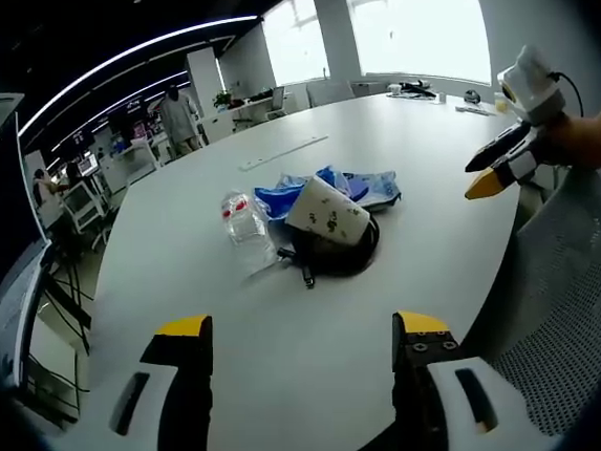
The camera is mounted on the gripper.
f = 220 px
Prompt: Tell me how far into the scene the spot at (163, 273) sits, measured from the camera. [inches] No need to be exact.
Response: 12 inches

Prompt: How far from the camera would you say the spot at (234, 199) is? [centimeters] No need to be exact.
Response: 32 centimeters

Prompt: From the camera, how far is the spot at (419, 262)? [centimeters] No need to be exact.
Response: 23 centimeters

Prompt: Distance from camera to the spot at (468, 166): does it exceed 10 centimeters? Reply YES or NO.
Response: YES

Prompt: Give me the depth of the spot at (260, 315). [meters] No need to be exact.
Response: 0.22 meters

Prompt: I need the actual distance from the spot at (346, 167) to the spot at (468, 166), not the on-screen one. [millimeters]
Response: 258 millimeters

